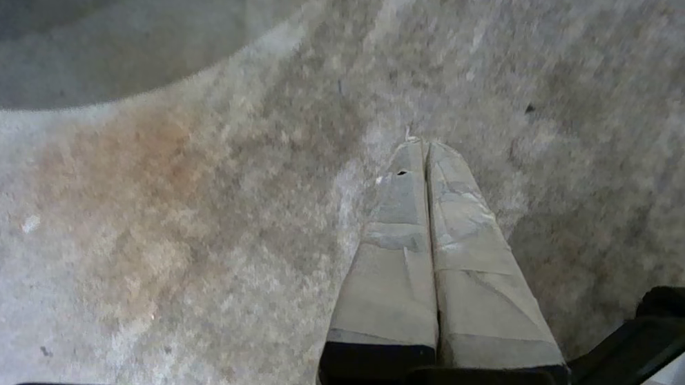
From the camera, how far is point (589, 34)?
0.55 meters

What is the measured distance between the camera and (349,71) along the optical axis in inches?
23.24

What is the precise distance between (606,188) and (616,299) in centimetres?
14.4

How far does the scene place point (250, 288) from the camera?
0.60 metres

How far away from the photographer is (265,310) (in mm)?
601

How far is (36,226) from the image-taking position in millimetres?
641

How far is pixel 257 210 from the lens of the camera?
603 millimetres

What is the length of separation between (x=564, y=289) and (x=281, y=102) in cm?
44.2

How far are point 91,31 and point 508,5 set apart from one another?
1.851ft

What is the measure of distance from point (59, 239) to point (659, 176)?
79.7cm

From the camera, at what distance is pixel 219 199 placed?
609 mm

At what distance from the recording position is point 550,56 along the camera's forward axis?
0.56 metres

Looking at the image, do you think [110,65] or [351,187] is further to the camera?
[110,65]

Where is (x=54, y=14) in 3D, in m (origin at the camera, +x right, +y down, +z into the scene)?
(-0.393, -0.245, 0.639)

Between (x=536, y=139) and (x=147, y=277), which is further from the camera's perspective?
(x=147, y=277)

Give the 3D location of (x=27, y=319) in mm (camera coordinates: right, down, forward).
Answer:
(-419, 170, 641)

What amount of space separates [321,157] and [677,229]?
0.47m

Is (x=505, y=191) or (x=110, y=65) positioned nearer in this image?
(x=505, y=191)

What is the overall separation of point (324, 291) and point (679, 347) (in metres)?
0.39

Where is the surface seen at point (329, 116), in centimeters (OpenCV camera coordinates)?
(-1.7, -10.0, 59.3)

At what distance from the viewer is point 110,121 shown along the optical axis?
2.061 feet
